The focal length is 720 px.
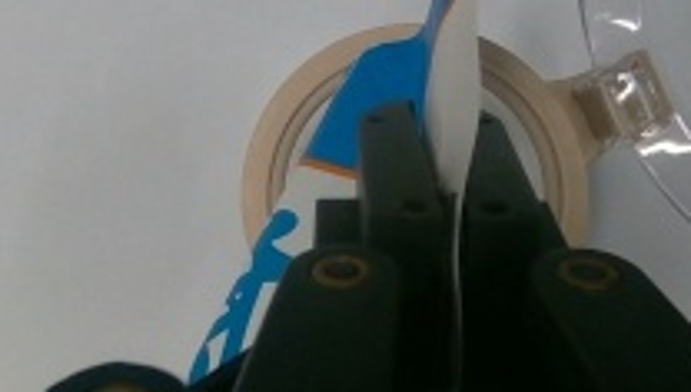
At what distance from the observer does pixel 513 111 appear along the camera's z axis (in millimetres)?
164

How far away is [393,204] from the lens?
0.091m

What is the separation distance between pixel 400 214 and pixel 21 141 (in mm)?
214

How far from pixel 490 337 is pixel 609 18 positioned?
7.7 cm

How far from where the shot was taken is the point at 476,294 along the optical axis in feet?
0.288

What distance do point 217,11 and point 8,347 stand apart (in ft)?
0.468

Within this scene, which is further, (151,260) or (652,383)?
(151,260)

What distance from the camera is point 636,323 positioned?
0.069 m

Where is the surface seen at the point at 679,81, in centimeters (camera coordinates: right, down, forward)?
(6.7, -2.3, 14.0)

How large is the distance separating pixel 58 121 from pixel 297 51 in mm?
89

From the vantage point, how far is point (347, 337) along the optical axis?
6.9cm

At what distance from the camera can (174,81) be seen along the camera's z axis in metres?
0.259

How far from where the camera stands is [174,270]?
26.2 cm

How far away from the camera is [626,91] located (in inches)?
5.65

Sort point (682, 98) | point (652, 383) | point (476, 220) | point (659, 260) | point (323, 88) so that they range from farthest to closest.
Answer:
point (659, 260) → point (323, 88) → point (682, 98) → point (476, 220) → point (652, 383)

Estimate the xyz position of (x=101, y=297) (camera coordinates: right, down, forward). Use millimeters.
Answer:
(-87, 36, 264)

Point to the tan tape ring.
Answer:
[294,111]

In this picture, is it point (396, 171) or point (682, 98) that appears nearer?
point (396, 171)
